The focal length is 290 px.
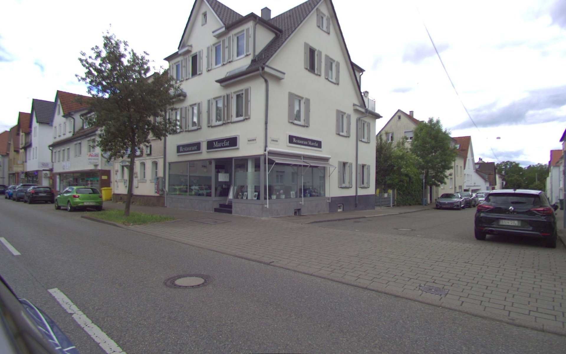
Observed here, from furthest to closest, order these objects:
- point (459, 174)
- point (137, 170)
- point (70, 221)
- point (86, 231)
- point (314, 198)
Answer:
point (459, 174) > point (137, 170) > point (314, 198) > point (70, 221) > point (86, 231)

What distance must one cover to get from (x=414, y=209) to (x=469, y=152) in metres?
42.7

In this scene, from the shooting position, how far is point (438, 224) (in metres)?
12.4

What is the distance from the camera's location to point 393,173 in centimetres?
2473

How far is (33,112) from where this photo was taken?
4309 cm

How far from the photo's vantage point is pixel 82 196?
54.9ft

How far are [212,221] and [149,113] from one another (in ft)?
18.1

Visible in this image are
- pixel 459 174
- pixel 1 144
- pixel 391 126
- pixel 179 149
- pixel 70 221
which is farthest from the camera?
pixel 1 144

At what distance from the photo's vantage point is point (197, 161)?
50.9ft

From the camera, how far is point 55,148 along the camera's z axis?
35.1 metres

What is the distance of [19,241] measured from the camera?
7.67 meters

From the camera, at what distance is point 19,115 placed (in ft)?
165

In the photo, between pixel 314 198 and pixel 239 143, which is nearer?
pixel 239 143

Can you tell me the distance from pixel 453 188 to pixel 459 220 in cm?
3018

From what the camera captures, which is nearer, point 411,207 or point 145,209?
point 145,209

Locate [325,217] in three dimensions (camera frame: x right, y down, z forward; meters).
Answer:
(2.18, 1.89, 13.87)

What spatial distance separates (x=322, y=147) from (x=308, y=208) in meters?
3.33

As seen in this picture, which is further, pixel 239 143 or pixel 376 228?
pixel 239 143

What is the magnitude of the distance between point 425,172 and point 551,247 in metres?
25.2

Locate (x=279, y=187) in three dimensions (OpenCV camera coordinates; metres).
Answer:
(0.02, 0.54, 14.14)

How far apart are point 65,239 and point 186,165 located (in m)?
10.6

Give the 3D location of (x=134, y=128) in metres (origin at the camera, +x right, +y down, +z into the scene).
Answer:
(-6.62, -2.14, 13.54)

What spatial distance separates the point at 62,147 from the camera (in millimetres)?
32984
